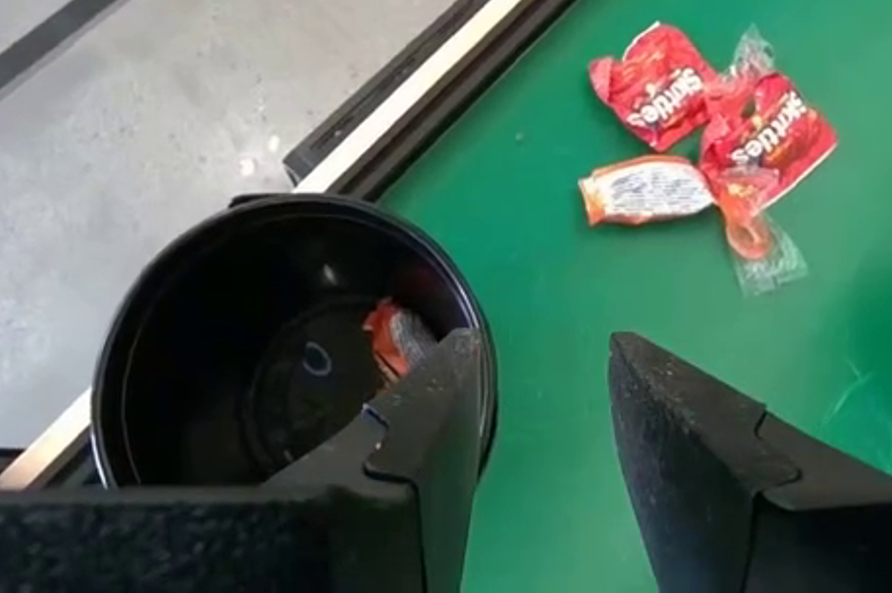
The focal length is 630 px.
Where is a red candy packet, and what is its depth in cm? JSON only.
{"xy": [650, 84], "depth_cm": 38.5}
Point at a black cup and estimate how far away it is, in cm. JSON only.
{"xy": [239, 375], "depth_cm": 33.0}
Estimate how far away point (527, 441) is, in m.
0.34
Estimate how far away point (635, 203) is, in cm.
35.7
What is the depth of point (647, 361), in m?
0.09
